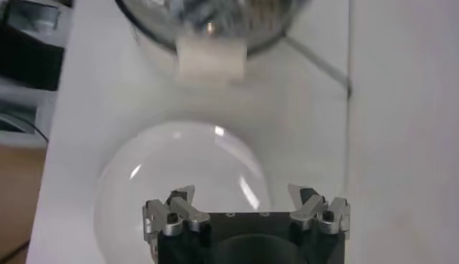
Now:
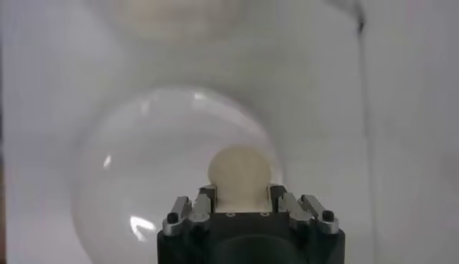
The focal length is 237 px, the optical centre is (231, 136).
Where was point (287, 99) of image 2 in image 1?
[283, 143]
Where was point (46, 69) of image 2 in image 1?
[92, 93]
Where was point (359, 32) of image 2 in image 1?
[348, 98]
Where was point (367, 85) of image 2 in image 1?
[351, 139]
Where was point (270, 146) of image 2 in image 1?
[264, 181]
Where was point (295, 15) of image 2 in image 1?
[298, 76]
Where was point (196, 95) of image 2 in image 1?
[209, 131]
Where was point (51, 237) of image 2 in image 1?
[71, 233]
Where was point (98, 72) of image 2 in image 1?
[133, 101]
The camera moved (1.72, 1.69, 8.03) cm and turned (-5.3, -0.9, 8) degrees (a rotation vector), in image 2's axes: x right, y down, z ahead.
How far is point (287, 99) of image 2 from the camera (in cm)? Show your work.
In image 1: (283, 143)
Lens distortion: small
With the camera's turn undone = (283, 143) rotated by (5.3, 0.9, -8) degrees = (286, 113)
Shift in y = 113 - 99 = 14 px
Pixels from centre = 113 - 136 = -23 px
Depth = (focal length * move down - pixels from centre * move ahead) / shift = (237 * 1.69 - (-23) * 8.03) / 14 = (400.53 - (-184.69)) / 14 = 585.22 / 14 = 41.8 cm
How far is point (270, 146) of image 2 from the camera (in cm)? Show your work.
In image 1: (264, 181)
Lens distortion: small
With the camera's turn undone = (264, 181) rotated by (5.3, 0.9, -8) degrees = (272, 154)
Shift in y = 154 - 146 = 8 px, too small to triangulate
Depth ~ 38.5 cm
